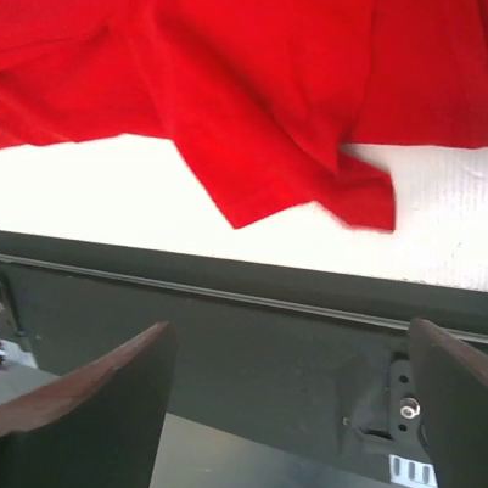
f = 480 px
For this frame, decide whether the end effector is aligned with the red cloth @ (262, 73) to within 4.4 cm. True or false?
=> True
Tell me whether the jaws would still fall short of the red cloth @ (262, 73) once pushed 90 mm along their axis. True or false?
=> True
